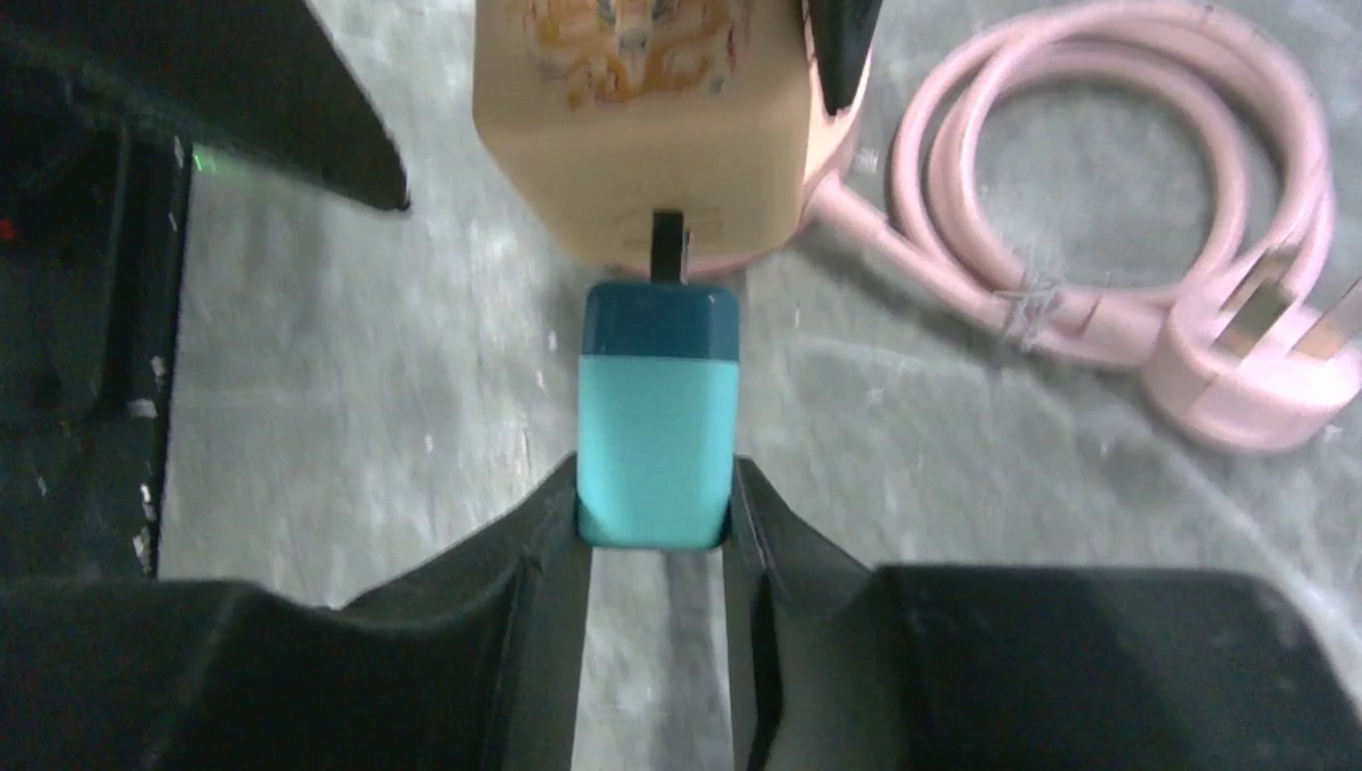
Question: Could you tell me how long the teal plug is in the real world? Answer in a sentence.
Answer: It's 4.4 cm long.

Question: Need depth of the teal plug from the camera. Tell me briefly.
Answer: Close to 11.5 cm.

Question: How wide must the gripper open to fit around the teal plug? Tell me briefly.
Answer: Probably around 2.6 cm.

